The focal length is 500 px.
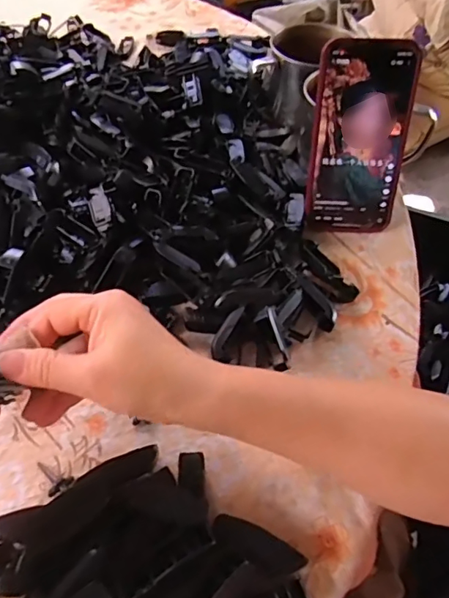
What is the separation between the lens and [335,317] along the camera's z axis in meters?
0.397

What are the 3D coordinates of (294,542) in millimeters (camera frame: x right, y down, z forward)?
(42, 147, 316)

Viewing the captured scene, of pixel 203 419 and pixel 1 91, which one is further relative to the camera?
pixel 1 91

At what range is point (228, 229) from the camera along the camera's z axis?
0.417 metres

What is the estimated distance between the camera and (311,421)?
0.290 meters

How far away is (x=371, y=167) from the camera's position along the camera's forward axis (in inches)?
16.97

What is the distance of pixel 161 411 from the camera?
26.8 cm

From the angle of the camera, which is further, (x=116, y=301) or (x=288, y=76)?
(x=288, y=76)

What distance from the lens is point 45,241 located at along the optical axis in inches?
16.16

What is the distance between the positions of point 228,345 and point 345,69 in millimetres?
235

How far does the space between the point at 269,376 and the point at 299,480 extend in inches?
3.42

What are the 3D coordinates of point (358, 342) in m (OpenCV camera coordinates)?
(0.104, 0.033, 0.397)

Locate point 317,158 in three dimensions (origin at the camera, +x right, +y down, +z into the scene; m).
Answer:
(0.080, -0.122, 0.431)

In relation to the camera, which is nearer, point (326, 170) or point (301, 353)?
point (301, 353)

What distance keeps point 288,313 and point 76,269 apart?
172 mm

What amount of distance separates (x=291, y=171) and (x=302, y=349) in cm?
19.5

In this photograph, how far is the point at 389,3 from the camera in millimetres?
1343

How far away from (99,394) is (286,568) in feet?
0.478

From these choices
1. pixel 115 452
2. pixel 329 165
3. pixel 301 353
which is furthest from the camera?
pixel 329 165

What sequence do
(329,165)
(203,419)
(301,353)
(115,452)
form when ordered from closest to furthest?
(203,419)
(115,452)
(301,353)
(329,165)

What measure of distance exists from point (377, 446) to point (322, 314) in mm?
127

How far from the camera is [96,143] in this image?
434mm

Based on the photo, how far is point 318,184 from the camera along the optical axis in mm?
443
